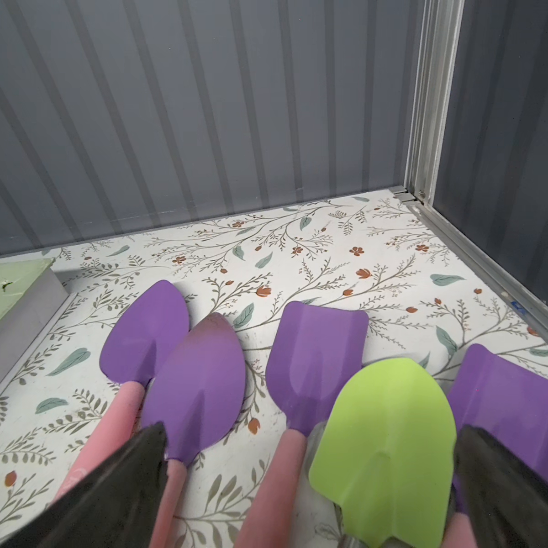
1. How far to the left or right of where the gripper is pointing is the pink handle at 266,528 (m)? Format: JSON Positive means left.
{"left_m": 0.024}
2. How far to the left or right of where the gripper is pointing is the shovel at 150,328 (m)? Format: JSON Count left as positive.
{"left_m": 0.148}
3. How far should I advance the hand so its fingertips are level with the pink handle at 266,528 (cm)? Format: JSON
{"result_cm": 1.7}
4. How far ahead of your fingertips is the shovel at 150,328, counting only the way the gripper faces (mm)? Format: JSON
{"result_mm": 159}
